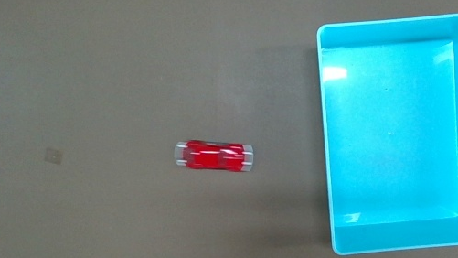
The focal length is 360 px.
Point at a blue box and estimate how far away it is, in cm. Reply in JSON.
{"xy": [410, 85], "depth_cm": 58.0}
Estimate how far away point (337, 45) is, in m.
0.56
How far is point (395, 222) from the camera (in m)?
0.60
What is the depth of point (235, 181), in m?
0.60
